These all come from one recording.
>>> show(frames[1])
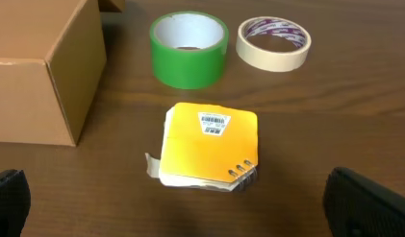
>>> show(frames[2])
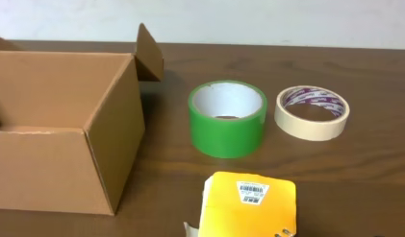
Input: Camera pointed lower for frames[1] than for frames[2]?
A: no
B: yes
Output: B
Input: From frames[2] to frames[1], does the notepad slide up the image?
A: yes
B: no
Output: A
